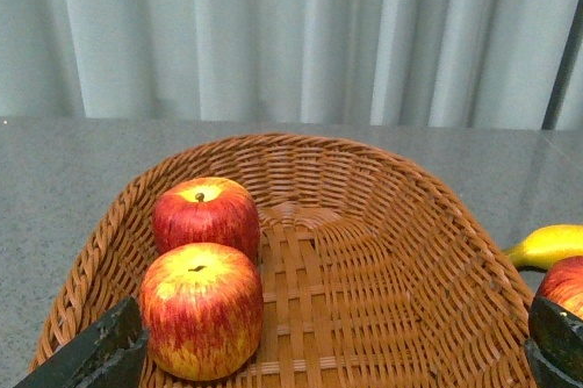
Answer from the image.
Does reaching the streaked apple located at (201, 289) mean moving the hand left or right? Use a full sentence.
The lateral correction needed for the streaked apple located at (201, 289) is to the left.
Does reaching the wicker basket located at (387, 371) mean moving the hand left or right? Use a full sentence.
The lateral correction needed for the wicker basket is to the right.
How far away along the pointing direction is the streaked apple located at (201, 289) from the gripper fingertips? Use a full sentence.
Ignoring sideways offset, the streaked apple located at (201, 289) is ahead of the fingertips along the approach axis by 102 millimetres.
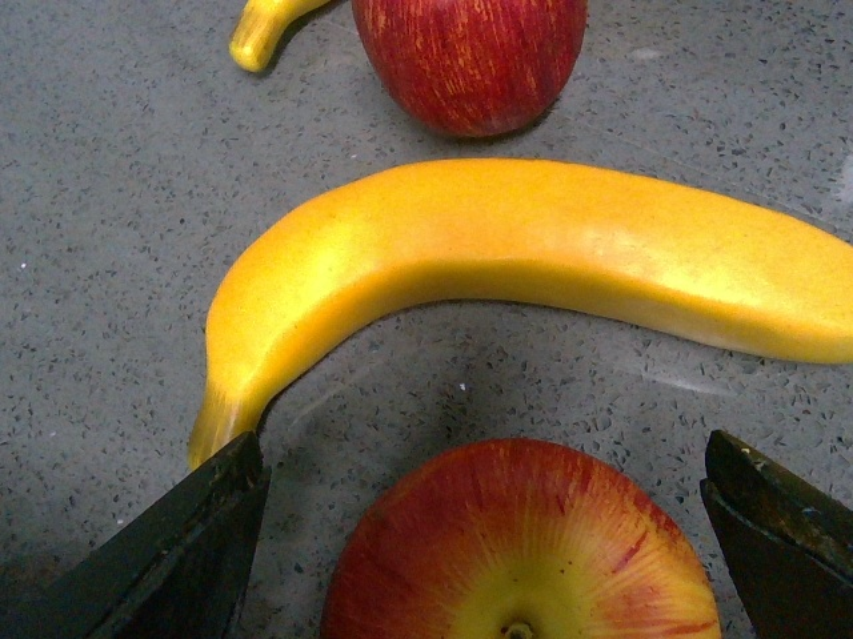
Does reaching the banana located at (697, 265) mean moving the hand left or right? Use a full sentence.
The lateral correction needed for the banana located at (697, 265) is to the right.
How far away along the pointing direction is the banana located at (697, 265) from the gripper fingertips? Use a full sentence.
Ignoring sideways offset, the banana located at (697, 265) is ahead of the fingertips along the approach axis by 44 millimetres.
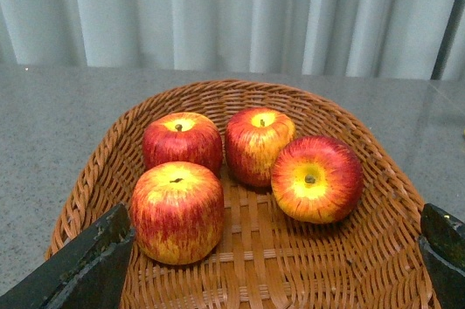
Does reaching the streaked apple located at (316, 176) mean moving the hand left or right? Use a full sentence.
The lateral correction needed for the streaked apple located at (316, 176) is to the right.
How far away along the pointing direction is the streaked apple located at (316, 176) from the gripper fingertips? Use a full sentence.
Ignoring sideways offset, the streaked apple located at (316, 176) is ahead of the fingertips along the approach axis by 133 millimetres.
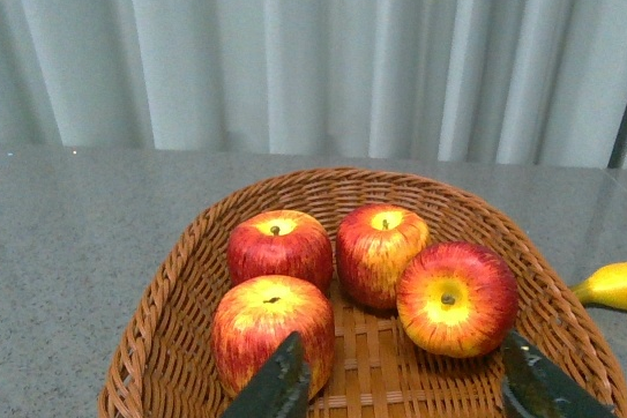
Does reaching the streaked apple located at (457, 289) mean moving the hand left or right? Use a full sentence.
The lateral correction needed for the streaked apple located at (457, 289) is to the right.
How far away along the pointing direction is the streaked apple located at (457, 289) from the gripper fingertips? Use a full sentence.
Ignoring sideways offset, the streaked apple located at (457, 289) is ahead of the fingertips along the approach axis by 135 millimetres.
